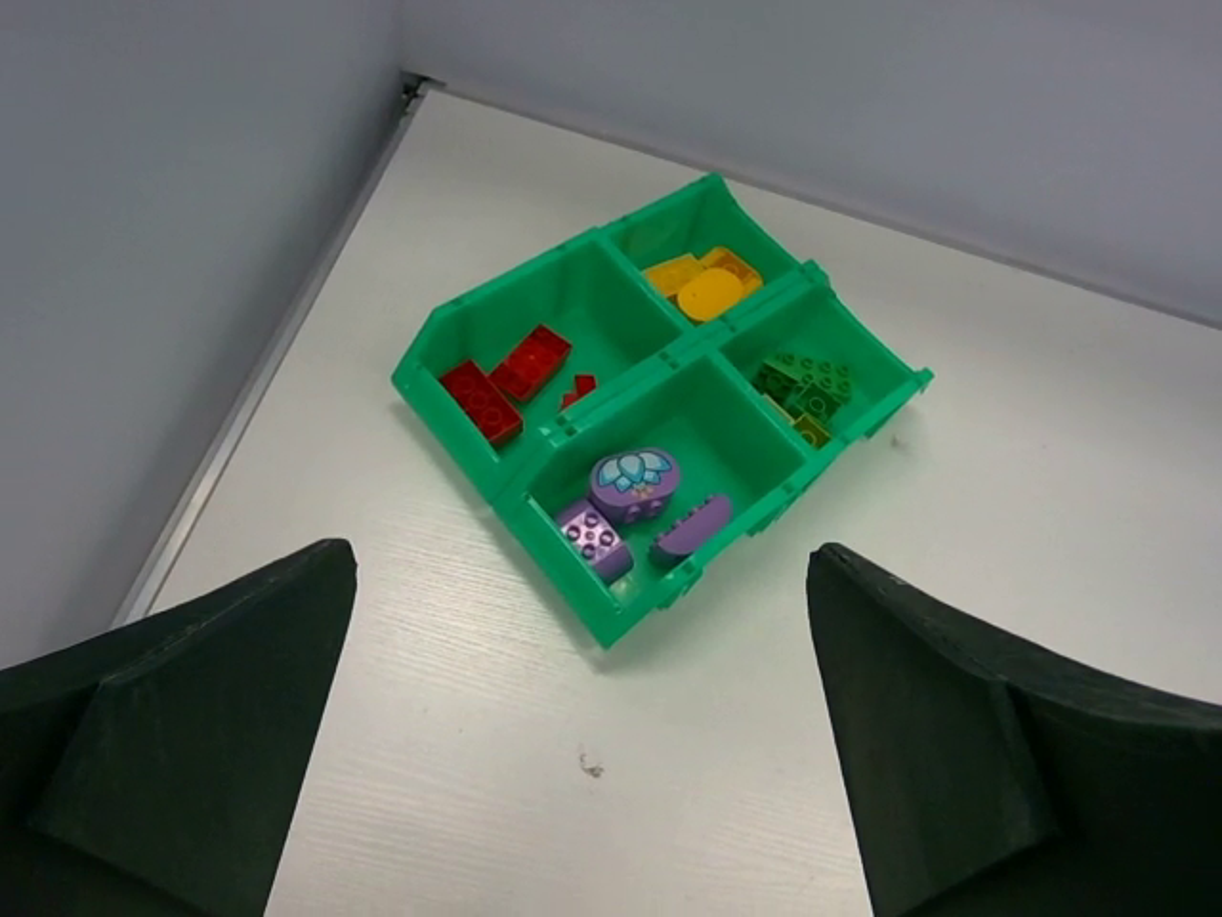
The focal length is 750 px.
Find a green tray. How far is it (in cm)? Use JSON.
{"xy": [676, 392], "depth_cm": 52.7}
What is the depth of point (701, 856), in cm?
44.1
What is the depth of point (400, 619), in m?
0.476
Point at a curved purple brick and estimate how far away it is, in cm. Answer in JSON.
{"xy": [707, 520], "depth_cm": 50.0}
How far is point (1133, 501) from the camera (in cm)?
62.4
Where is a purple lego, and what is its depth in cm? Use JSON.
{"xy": [634, 486], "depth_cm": 50.4}
